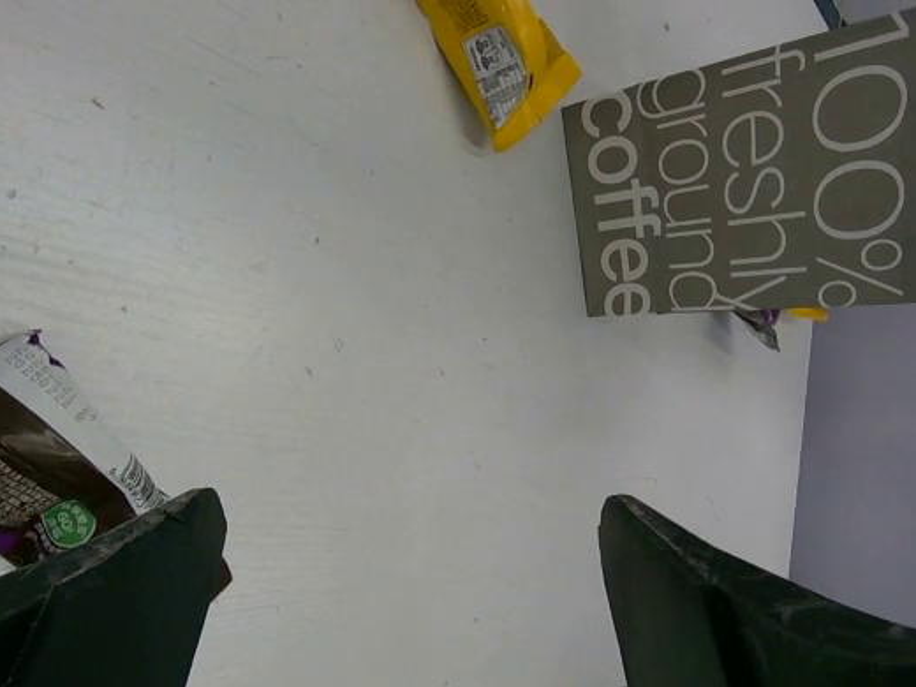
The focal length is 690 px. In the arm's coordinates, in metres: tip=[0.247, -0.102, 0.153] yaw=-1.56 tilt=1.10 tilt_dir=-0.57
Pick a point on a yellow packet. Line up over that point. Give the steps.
Yellow packet: at (502, 51)
Spot straight below the gripper: (134, 465)
Offset right in the picture ≈ 0.158 m
Offset up in the picture ≈ 0.185 m
Picture right, in the arm's axes = (cos(yaw), sin(yaw)) = (cos(-1.56), sin(-1.56)) = (0.011, -1.000)
Picture up, in the arm's axes = (-sin(yaw), cos(yaw)) = (1.000, 0.011)
Move = offset right × picture right + offset up × picture up = 0.158 × (0.011, -1.000) + 0.185 × (1.000, 0.011) = (0.187, -0.156) m
Target = tip + move = (0.247, -0.102) + (0.187, -0.156) = (0.434, -0.258) m
Length of the move = √(0.187² + (-0.156)²) = 0.244 m
Lined up before moving (within 0.02 m)? 0.244 ≥ 0.02, so no
